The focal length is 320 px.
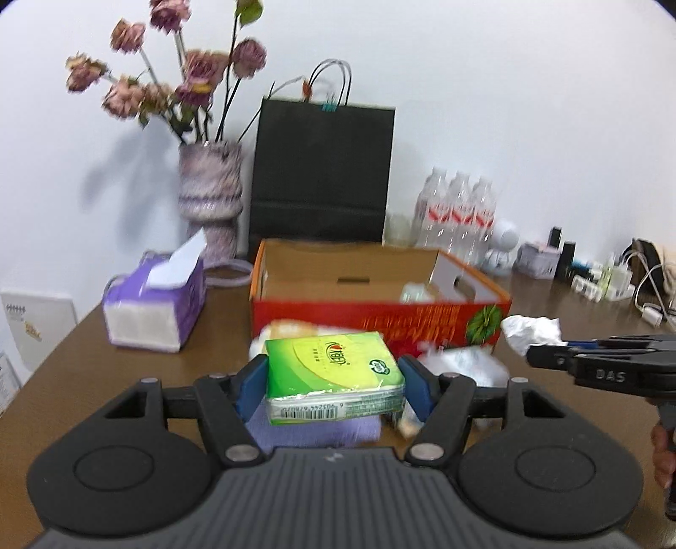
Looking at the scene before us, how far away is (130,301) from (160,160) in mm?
452

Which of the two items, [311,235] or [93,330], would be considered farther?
[311,235]

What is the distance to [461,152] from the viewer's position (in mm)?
658

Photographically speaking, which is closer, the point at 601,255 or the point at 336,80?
the point at 336,80

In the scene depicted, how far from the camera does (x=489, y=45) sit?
21.65 inches

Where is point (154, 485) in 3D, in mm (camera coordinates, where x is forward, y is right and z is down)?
(43, -34, 38)

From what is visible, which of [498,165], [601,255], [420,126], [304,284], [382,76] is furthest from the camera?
[601,255]

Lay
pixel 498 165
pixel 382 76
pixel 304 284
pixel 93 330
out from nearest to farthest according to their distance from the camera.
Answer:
pixel 93 330 < pixel 304 284 < pixel 382 76 < pixel 498 165

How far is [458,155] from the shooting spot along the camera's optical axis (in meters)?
0.660

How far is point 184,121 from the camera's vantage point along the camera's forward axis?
0.468 m

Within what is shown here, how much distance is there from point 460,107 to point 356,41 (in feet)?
0.928

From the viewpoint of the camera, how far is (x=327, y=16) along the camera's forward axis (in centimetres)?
50.6

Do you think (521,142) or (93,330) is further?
(521,142)

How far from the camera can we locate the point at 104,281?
0.671 m

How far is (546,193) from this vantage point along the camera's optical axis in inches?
28.27

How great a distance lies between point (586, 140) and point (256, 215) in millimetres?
974

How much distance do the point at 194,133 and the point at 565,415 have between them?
0.652 metres

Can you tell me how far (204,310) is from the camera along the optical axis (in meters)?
0.419

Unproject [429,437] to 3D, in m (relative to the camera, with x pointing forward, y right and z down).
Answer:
(0.066, 0.022, 0.036)

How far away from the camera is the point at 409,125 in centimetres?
62.5

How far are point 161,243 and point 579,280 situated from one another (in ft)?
3.467

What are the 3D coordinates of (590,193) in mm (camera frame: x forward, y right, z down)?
(730, 808, -288)

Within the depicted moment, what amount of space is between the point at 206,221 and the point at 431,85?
0.566 meters
